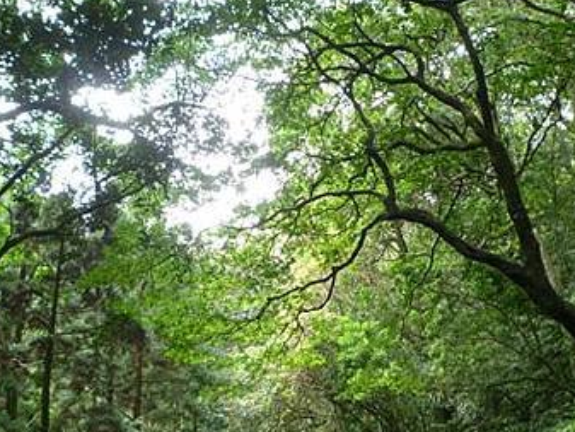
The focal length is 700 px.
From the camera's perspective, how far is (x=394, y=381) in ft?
41.1

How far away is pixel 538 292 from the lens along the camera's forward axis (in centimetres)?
570

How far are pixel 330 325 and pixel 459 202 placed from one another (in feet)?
10.3

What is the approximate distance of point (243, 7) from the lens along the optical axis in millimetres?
6360

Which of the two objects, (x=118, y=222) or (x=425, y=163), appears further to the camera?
(x=118, y=222)

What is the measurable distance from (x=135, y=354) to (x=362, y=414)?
19.2 feet

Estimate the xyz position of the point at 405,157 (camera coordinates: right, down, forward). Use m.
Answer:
(1.34, -0.65, 7.98)

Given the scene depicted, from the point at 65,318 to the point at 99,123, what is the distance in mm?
10848

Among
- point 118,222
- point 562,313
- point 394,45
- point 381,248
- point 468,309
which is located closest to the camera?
point 562,313

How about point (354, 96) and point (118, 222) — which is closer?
point (354, 96)

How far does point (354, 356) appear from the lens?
12321 mm

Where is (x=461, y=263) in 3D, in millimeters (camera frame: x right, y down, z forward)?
(3301, 906, 13073)

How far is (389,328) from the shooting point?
1279 centimetres

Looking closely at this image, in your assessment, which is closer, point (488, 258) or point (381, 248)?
point (488, 258)

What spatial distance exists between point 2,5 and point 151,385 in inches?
564

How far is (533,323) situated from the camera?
484 inches

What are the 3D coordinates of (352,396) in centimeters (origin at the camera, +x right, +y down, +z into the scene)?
(129, 360, 1360)

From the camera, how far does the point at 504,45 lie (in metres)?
6.66

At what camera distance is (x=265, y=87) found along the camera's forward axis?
299 inches

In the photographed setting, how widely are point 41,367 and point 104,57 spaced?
41.9 ft

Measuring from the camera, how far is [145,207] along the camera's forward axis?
7.90m

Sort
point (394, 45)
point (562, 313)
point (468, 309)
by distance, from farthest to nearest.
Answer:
point (468, 309)
point (394, 45)
point (562, 313)

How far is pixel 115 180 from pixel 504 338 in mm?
7937
